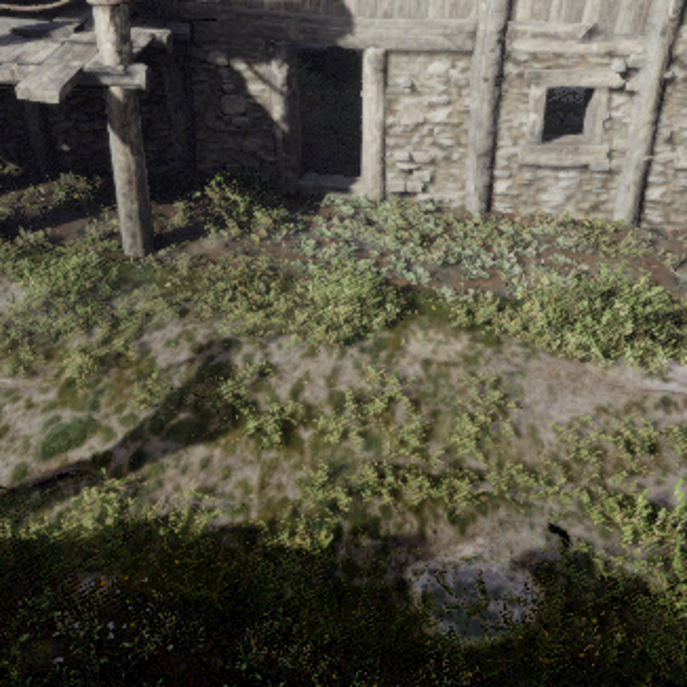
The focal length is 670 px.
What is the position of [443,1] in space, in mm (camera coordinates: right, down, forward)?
(1448, -4964, 9651)

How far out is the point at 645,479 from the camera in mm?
7178

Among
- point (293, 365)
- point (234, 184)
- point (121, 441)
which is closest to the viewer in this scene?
point (121, 441)

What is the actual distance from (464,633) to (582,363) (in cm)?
391

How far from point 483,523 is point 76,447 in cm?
424

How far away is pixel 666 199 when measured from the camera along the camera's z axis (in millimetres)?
11043

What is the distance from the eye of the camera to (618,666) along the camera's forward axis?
18.9 feet

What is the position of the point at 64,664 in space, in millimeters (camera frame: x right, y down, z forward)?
(-2307, 2648, 5625)

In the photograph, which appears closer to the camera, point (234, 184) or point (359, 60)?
point (234, 184)

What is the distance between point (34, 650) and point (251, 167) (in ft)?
24.3

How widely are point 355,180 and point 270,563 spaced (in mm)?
7367

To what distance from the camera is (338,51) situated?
16.5 m

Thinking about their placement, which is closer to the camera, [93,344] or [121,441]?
[121,441]

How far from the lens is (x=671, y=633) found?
5.78 meters

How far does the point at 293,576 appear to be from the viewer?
6181 mm

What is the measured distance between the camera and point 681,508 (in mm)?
6375

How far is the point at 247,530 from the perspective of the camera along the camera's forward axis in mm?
6465

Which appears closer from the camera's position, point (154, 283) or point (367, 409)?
point (367, 409)

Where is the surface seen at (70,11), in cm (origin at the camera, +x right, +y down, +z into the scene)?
(-404, -493, 987)

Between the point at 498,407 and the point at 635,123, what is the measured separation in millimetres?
5558

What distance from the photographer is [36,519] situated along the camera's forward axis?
6.46 meters

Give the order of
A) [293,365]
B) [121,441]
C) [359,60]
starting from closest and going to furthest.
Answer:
[121,441] → [293,365] → [359,60]

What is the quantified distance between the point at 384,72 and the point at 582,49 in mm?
2932
